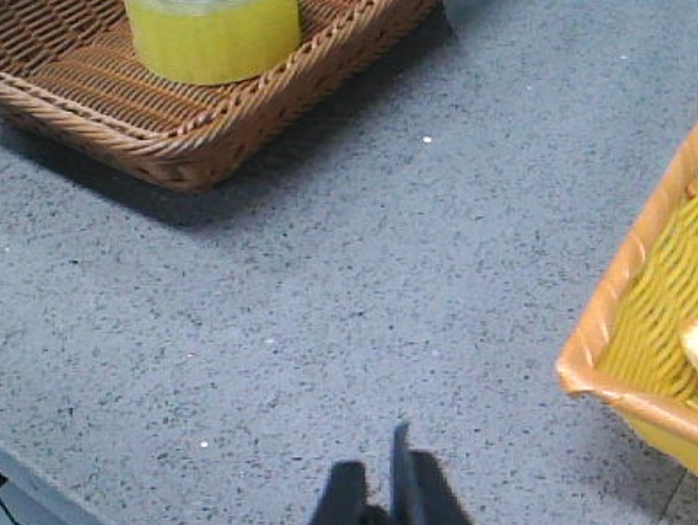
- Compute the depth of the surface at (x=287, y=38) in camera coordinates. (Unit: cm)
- Roughly 57cm
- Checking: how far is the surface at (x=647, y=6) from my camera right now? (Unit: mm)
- Roughly 629mm
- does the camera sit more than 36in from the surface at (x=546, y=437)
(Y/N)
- N
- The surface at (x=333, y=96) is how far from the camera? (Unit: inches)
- Roughly 22in
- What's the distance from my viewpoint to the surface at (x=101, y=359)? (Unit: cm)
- Roughly 42cm
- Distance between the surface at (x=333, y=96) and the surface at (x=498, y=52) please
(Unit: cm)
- Roughly 12cm
